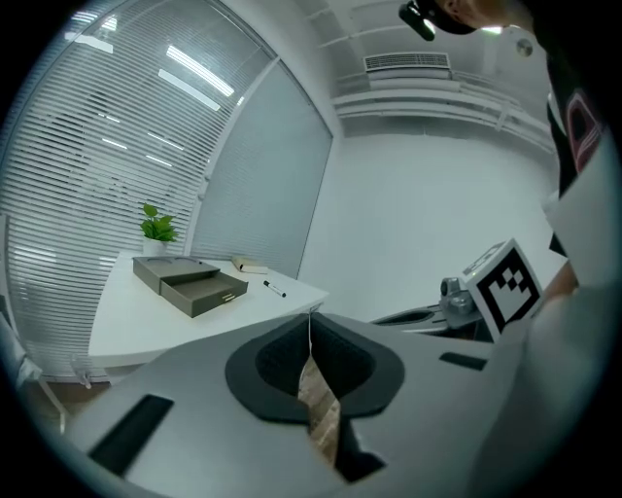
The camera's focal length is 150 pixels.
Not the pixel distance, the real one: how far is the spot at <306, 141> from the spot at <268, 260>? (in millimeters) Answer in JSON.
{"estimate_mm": 1150}
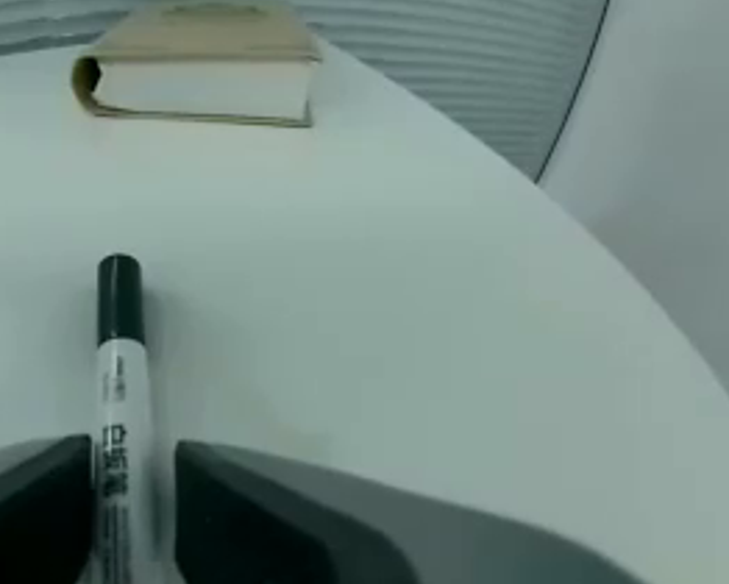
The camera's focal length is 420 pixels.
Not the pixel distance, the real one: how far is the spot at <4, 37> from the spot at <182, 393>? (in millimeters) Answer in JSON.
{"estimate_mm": 465}
